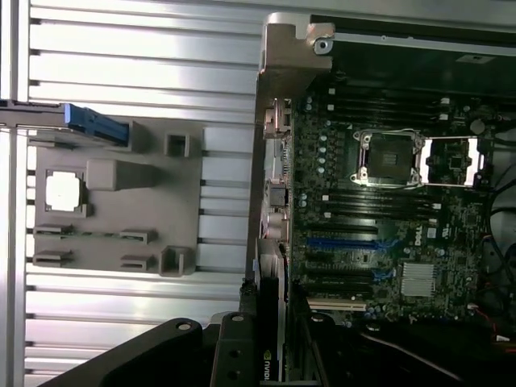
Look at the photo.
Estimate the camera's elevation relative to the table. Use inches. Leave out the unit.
17.0
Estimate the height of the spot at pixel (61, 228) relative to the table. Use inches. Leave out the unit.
1.2
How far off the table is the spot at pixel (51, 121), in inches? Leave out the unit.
6.1
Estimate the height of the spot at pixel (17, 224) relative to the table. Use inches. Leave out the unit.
0.0
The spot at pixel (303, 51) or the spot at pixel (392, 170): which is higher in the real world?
spot at pixel (303, 51)
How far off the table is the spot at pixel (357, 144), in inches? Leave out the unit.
0.6
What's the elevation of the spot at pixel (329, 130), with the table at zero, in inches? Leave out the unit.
0.7
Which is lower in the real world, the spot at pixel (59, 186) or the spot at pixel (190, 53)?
spot at pixel (190, 53)
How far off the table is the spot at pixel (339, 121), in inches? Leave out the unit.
0.7
